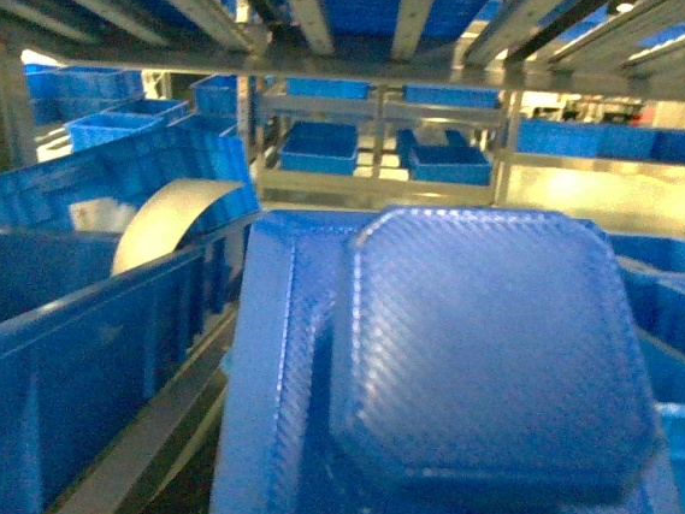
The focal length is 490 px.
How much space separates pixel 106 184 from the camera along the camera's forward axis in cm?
70.3

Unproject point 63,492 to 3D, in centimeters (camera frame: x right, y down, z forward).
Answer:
(-22.4, 19.0, 38.6)

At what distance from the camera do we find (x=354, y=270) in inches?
2.64

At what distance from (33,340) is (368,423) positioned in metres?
0.343

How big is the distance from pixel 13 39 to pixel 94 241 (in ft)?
1.236

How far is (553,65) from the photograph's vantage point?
3.513 ft

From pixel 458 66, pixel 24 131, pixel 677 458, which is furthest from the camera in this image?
pixel 458 66

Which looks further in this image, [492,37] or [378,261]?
[492,37]

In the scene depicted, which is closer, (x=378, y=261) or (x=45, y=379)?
(x=378, y=261)

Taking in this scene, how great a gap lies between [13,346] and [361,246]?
327 millimetres

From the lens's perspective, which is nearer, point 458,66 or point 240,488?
point 240,488

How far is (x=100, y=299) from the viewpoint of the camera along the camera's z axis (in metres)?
0.409

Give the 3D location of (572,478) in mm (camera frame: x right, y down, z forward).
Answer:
(27, 26, 55)

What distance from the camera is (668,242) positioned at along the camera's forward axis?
1.073 metres

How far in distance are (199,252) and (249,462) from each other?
60.6 cm

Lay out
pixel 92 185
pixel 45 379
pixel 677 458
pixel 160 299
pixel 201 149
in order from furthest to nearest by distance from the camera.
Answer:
pixel 201 149, pixel 92 185, pixel 160 299, pixel 45 379, pixel 677 458

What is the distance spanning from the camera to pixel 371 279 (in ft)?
0.219

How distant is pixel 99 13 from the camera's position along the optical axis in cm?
71.4

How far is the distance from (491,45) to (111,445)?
79.1cm

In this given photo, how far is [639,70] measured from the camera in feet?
3.347

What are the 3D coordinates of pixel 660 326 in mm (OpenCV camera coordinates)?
(420, 92, 622)

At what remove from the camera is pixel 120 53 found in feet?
2.726

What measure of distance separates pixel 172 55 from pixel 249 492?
3.019 ft
